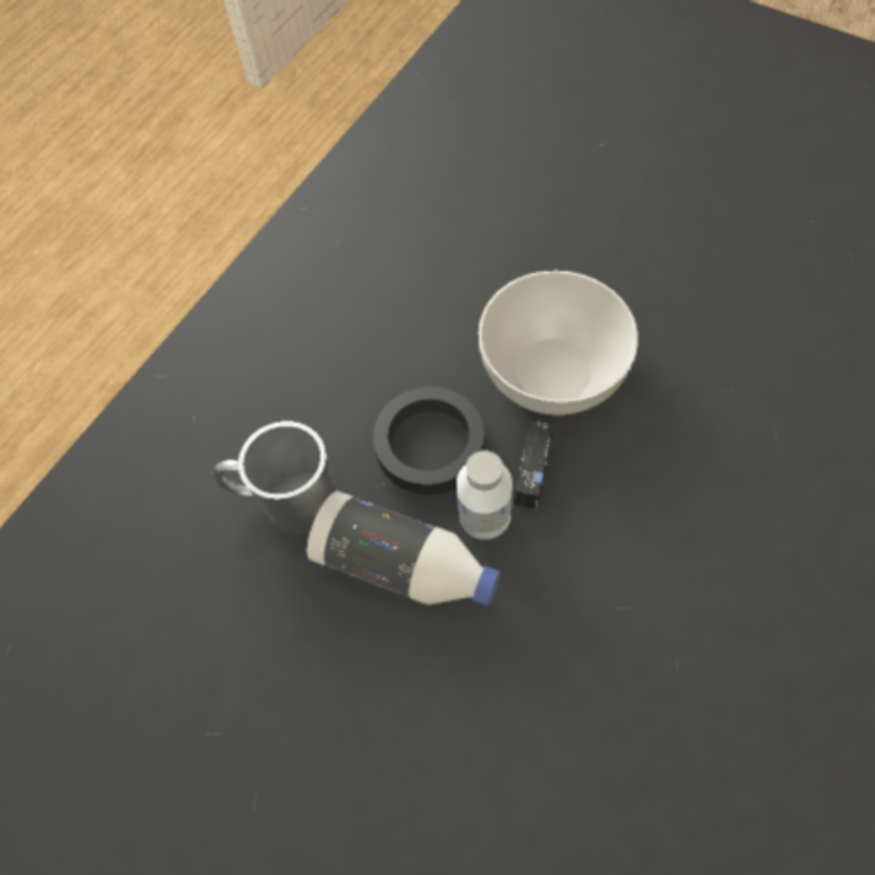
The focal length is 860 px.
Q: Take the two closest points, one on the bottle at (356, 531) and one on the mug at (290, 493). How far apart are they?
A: Approximately 0.006 metres.
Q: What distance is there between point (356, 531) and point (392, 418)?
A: Approximately 0.136 metres.
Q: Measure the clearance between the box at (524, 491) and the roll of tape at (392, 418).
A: Approximately 0.039 metres.
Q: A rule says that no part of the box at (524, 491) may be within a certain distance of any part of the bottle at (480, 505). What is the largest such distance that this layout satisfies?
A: Approximately 0.005 metres.
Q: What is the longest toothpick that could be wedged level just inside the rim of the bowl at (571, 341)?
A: Approximately 0.144 metres.
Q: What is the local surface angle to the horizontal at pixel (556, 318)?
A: Approximately 46 deg.
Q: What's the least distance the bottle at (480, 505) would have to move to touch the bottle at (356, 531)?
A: Approximately 0.018 metres.
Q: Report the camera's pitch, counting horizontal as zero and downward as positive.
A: Approximately 62 deg.
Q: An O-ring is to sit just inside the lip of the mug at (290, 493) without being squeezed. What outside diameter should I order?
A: Approximately 0.064 metres.
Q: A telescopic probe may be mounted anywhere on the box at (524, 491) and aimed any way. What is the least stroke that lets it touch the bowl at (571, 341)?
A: Approximately 0.010 metres.
